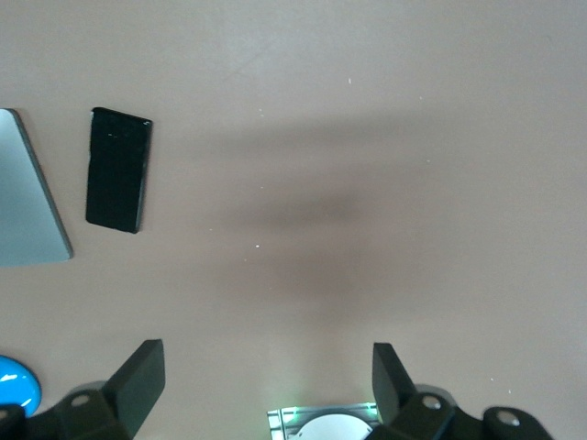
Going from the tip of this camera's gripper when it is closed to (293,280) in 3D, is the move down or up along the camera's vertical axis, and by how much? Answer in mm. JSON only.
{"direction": "down", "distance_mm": 28}

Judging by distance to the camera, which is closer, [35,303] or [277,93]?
[277,93]

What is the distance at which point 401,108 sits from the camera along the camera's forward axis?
43.6cm

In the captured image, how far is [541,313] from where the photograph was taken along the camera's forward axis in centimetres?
55.9

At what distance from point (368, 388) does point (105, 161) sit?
551 mm

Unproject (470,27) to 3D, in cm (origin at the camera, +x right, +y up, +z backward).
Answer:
(19.9, 22.2, -40.1)

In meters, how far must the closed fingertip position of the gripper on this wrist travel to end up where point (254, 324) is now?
0.418

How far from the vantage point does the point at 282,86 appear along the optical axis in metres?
0.426

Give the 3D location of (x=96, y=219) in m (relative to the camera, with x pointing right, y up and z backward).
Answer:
(-0.272, 0.003, -0.481)

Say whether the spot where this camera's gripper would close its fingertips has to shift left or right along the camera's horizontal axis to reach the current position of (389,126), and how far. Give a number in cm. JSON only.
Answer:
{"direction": "right", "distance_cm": 12.8}

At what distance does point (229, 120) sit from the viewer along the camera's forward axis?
0.441 meters

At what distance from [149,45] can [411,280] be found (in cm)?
46.9

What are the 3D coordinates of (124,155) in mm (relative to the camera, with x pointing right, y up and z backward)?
(-217, 84, -447)

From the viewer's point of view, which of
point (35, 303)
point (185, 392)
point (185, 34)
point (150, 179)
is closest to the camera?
point (185, 34)

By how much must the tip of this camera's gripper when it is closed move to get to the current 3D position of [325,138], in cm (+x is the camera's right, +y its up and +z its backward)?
(4.8, 16.4, -28.6)

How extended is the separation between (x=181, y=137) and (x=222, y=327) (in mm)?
301

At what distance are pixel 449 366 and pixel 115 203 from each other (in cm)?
58.8

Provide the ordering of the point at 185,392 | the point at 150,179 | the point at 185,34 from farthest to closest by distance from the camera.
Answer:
the point at 185,392
the point at 150,179
the point at 185,34

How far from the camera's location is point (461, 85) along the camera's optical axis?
0.426 metres

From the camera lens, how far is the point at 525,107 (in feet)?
1.432

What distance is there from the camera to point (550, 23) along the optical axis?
0.400 meters

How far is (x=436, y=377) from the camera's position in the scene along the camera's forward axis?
0.612m

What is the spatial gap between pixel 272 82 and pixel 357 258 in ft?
0.880

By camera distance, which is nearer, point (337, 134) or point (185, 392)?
point (337, 134)

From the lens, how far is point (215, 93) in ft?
1.403

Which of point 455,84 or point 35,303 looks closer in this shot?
point 455,84

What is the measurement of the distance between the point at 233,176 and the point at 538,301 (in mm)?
505
